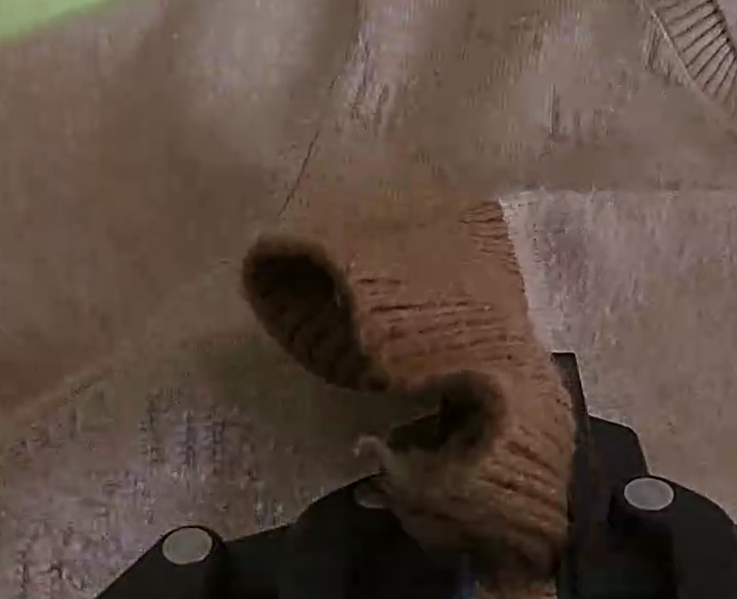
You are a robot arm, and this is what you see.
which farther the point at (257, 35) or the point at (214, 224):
The point at (257, 35)
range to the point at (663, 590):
6.7 cm
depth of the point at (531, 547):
7.8 cm
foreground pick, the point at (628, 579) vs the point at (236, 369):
The point at (628, 579)
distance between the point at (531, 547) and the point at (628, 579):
1.4 cm
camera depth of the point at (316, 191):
16.0 cm
